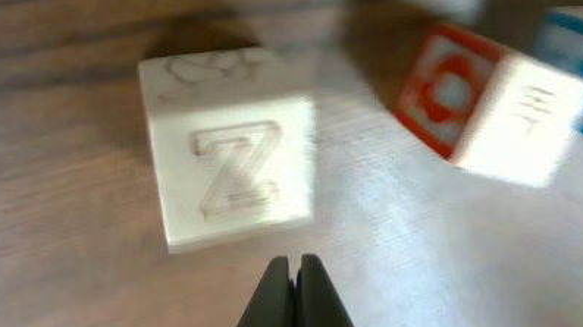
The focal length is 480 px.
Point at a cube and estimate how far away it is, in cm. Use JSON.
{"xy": [492, 106], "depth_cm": 10.6}
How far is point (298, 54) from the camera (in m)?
0.12
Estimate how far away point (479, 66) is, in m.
0.11
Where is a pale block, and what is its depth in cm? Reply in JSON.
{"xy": [228, 97], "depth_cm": 8.7}
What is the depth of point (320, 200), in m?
0.14
